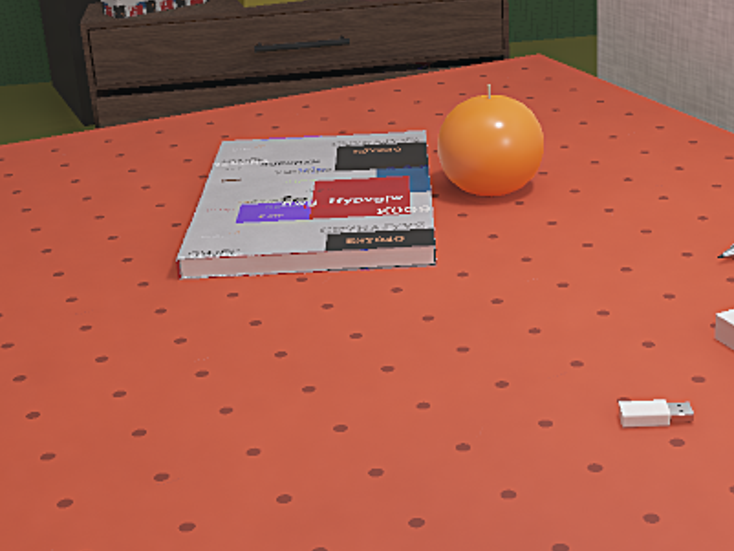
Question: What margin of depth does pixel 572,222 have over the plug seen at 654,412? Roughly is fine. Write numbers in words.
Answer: two hundred fifty-eight millimetres

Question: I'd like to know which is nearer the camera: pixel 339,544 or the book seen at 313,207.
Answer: pixel 339,544

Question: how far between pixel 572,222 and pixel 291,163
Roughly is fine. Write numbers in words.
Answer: two hundred thirty-six millimetres

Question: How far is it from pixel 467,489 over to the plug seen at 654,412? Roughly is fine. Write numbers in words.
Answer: one hundred eight millimetres

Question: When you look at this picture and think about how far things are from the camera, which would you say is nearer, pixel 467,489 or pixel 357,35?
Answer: pixel 467,489

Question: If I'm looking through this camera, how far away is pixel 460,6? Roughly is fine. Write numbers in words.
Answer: two thousand one hundred sixty-nine millimetres

